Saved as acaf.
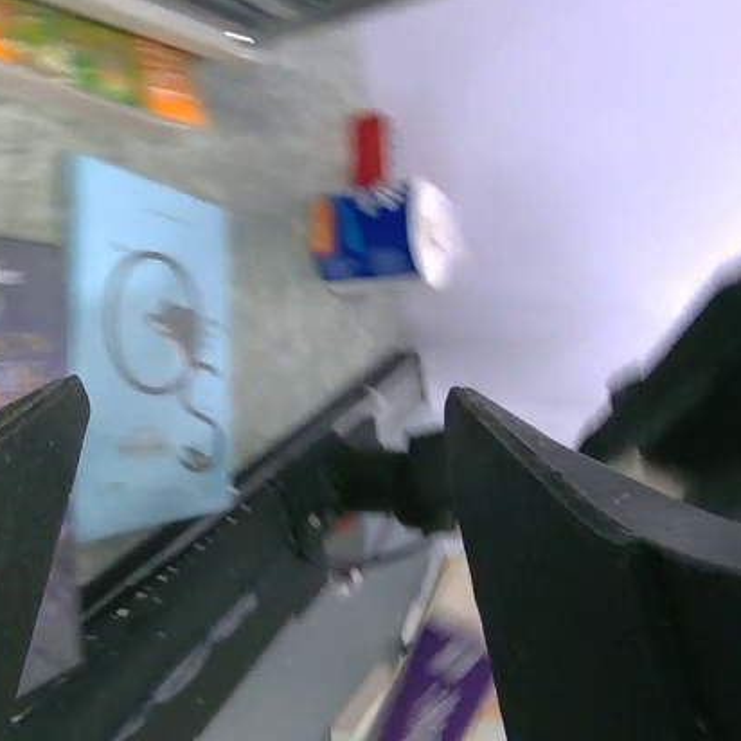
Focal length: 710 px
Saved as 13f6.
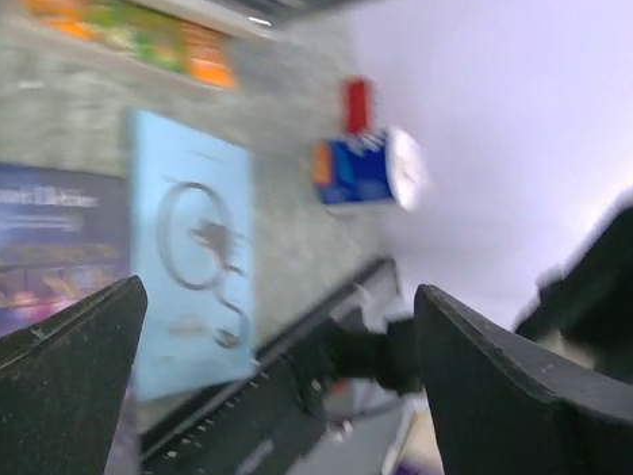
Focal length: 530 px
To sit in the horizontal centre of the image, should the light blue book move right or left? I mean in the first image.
Right.

